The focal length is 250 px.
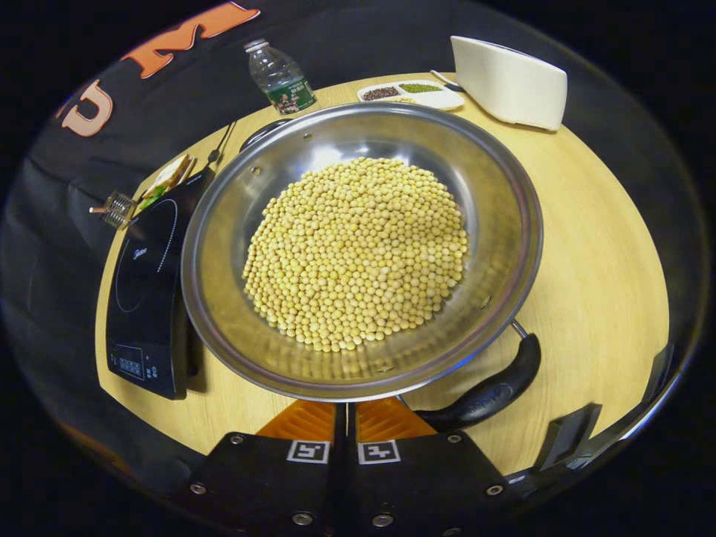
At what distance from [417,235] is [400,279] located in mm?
40

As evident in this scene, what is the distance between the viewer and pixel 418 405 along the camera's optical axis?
5.89 inches

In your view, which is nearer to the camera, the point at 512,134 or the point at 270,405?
the point at 270,405

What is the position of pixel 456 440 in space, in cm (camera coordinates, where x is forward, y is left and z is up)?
(5.8, -3.7, -6.9)

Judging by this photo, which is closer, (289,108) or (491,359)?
(491,359)

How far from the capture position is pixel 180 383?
6.34 inches

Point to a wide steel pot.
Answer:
(362, 246)

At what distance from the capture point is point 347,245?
0.592 ft

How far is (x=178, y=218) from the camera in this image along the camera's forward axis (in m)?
0.244

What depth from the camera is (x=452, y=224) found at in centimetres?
16.7

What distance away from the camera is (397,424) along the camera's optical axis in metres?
0.082

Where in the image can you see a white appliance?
(508,82)

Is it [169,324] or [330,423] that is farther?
[169,324]

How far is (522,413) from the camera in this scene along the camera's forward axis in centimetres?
11.9

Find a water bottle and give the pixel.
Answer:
(280,77)

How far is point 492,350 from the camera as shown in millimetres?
153

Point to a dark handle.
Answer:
[490, 388]

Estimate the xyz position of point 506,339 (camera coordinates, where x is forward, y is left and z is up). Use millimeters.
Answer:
(152, -117, -61)

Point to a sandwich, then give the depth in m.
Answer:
[165, 183], 0.341 m

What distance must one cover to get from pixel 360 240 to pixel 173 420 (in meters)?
0.348

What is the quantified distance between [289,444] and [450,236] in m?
0.170

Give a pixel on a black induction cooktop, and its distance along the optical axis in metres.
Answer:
(146, 298), 0.203 metres

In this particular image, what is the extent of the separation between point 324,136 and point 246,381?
0.905 feet
